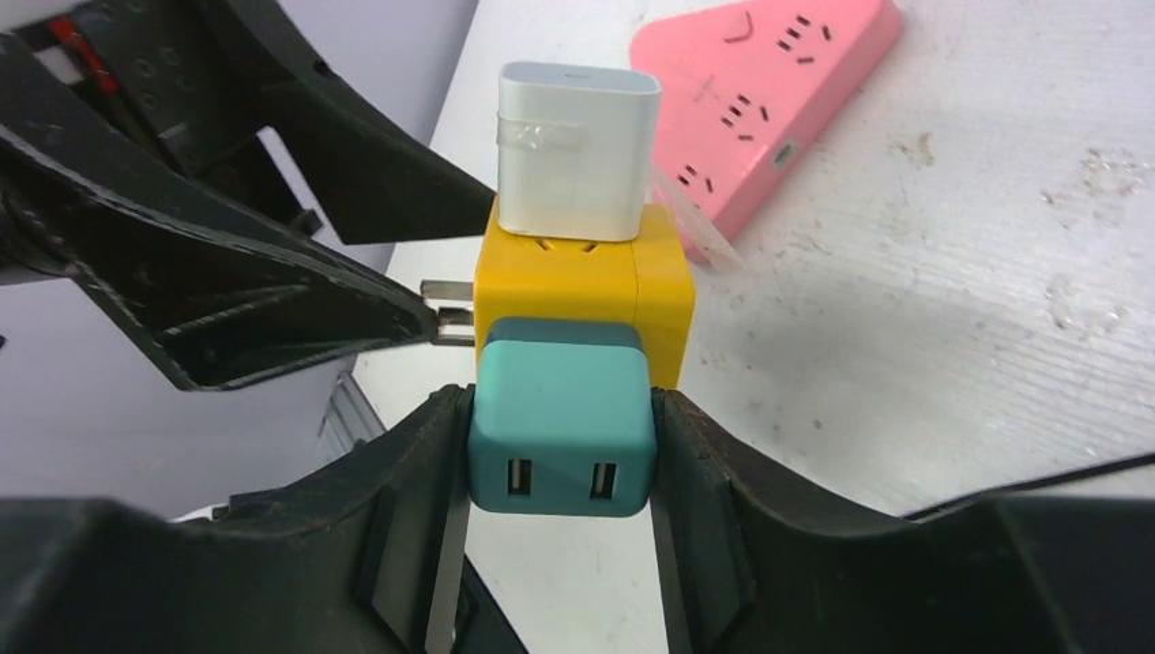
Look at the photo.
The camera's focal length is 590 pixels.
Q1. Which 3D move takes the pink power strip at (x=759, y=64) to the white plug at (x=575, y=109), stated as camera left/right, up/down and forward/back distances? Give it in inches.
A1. left 3.5, down 2.8 and back 5.3

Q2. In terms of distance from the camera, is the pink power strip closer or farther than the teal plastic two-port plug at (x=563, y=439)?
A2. farther

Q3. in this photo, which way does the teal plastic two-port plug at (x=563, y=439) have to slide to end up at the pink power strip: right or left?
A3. right

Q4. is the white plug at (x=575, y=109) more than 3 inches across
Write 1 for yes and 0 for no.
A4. 0

